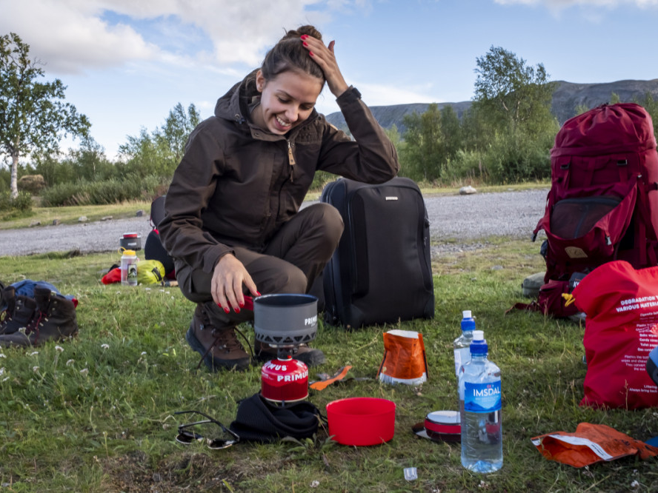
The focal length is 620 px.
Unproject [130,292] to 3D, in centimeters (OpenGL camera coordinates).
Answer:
(-174, -40, -543)

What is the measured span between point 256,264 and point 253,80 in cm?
93

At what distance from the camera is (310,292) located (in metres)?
4.11

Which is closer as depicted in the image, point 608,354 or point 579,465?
point 579,465

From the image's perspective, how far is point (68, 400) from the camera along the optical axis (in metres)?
2.70

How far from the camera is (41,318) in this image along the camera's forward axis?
373cm

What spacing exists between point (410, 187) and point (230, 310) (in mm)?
1634

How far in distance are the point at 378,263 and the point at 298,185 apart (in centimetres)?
89

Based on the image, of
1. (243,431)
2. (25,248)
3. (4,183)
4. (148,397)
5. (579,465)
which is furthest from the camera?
(4,183)

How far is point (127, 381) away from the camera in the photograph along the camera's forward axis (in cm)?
285

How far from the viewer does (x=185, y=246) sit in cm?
276

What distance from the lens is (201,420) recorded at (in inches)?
96.6

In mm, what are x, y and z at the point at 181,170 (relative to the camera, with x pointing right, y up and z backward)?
(-703, 361, -2937)

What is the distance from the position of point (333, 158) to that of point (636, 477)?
209 centimetres

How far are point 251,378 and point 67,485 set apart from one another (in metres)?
1.10

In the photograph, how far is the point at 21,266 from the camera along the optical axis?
8.37m

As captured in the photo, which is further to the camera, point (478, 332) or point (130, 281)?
point (130, 281)

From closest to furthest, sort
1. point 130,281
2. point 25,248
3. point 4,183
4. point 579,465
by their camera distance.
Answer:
1. point 579,465
2. point 130,281
3. point 25,248
4. point 4,183

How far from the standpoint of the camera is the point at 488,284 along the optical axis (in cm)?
509

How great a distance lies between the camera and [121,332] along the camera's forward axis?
12.6 ft

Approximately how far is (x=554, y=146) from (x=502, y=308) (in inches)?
46.2

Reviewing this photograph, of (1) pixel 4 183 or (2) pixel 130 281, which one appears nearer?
(2) pixel 130 281

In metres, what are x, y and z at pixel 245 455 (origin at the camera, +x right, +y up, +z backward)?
(-0.29, -0.72, -2.14)
